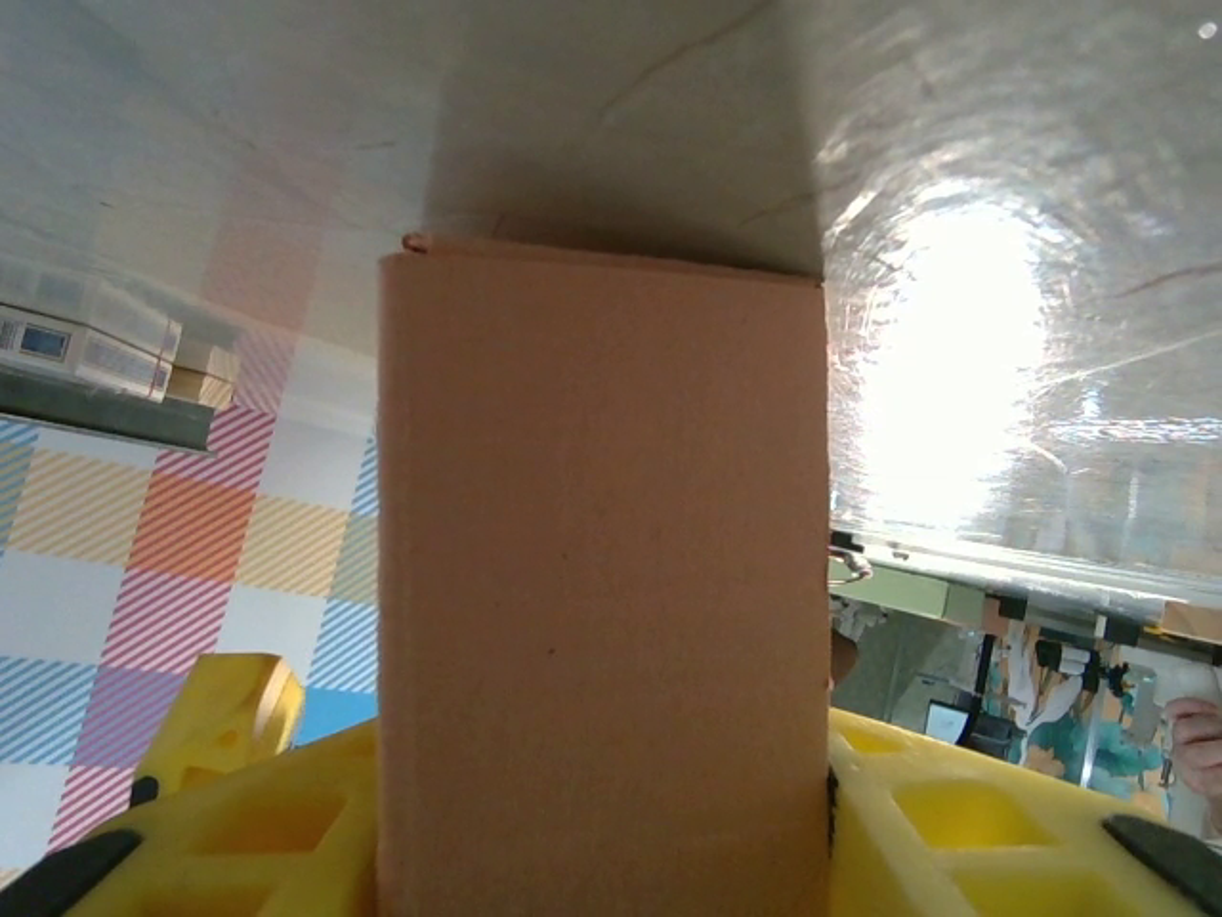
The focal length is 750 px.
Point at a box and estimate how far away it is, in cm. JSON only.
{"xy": [604, 639], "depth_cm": 6.4}
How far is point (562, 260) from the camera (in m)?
0.063
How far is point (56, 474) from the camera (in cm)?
63.0
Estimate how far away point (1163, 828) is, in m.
0.062
